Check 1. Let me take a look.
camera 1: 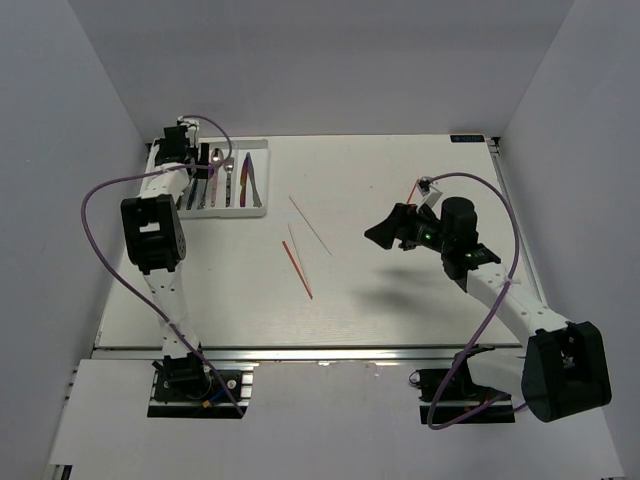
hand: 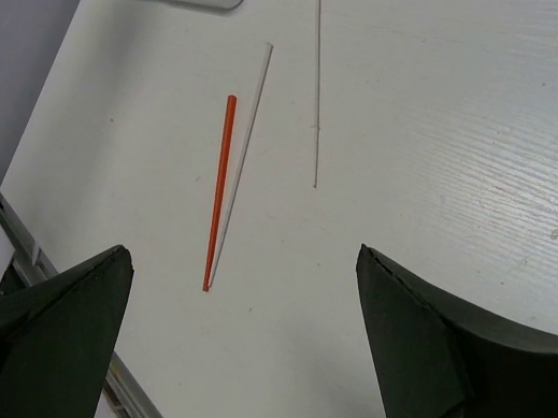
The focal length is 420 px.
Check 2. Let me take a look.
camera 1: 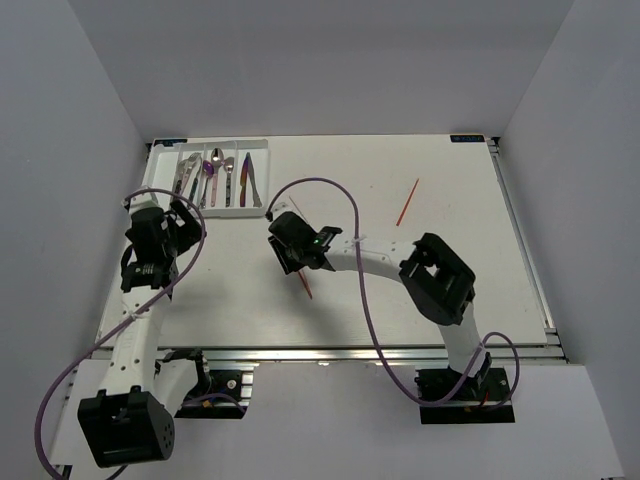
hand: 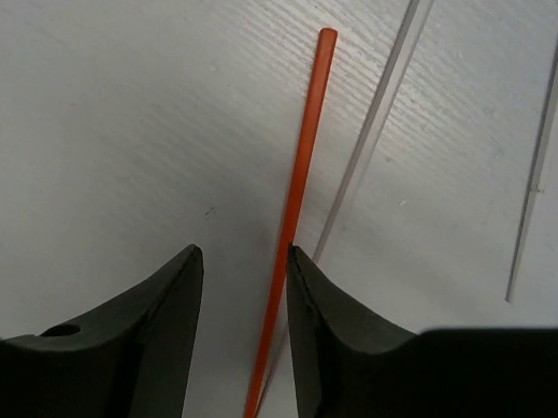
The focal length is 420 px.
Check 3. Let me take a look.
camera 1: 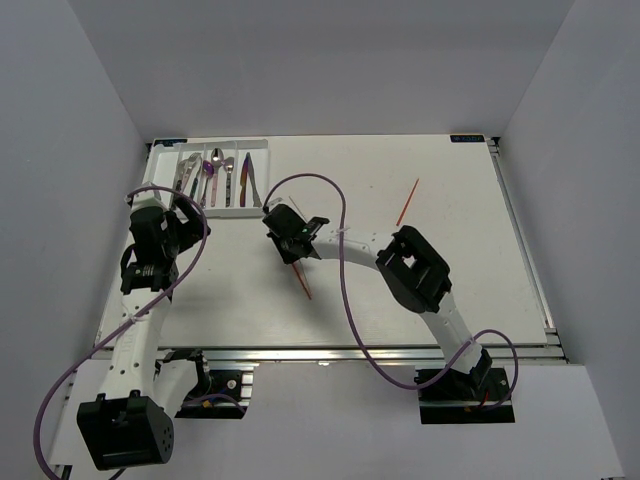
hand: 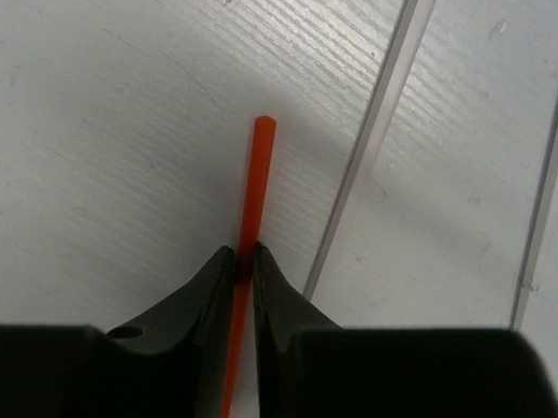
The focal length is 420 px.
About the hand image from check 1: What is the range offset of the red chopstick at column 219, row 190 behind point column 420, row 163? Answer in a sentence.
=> The depth of the red chopstick at column 219, row 190 exceeds that of point column 420, row 163 by 10.1 cm.
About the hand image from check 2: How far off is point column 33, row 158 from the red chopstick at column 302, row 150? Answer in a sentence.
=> The red chopstick at column 302, row 150 and point column 33, row 158 are 11.6 cm apart.
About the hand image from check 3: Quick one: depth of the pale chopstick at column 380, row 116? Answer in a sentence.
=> The pale chopstick at column 380, row 116 has a depth from the camera of 13.8 cm.
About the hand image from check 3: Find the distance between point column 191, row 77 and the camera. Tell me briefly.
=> Point column 191, row 77 is at a depth of 13.2 cm.
